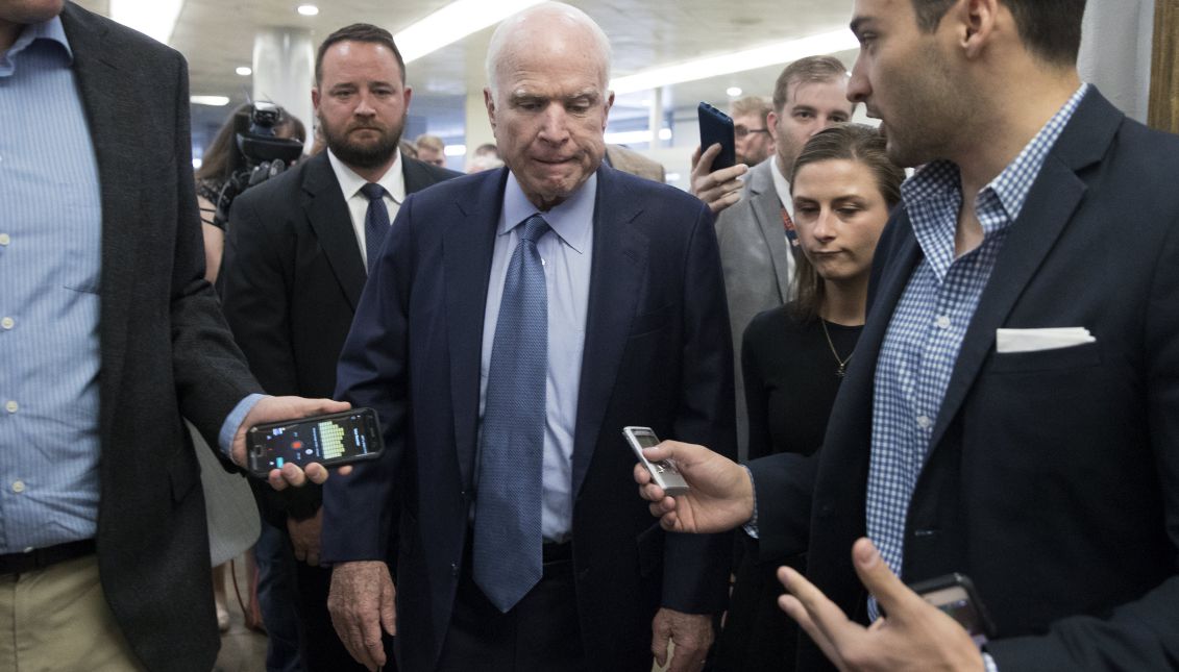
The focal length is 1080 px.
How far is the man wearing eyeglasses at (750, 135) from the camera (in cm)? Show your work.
Edges: (750, 96), (752, 166)
Physical size ≈ 38.1 cm
Apparent size = √((752 − 750)² + (166 − 96)²) = 70 px
Depth = focal length × physical size ÷ apparent size = 1080 × 38.1 ÷ 70 = 587.8 cm
